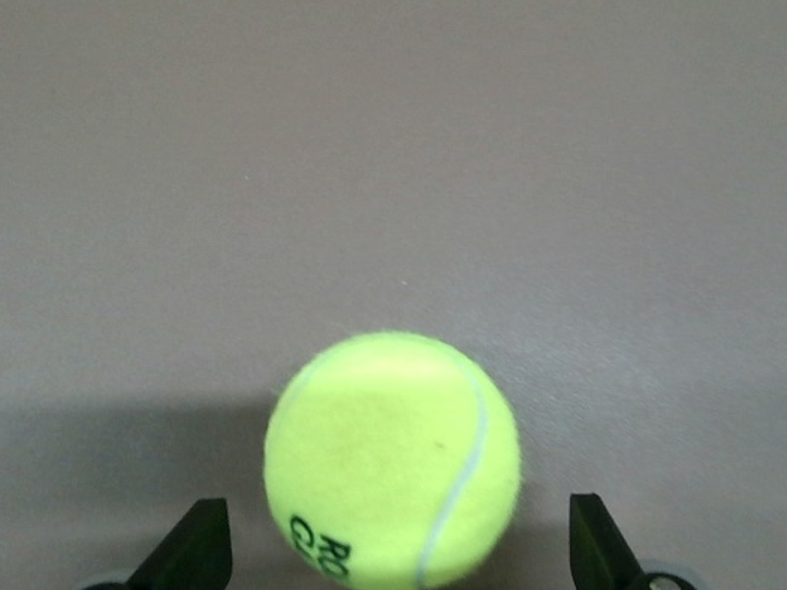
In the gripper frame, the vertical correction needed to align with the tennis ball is 2.5 cm up.
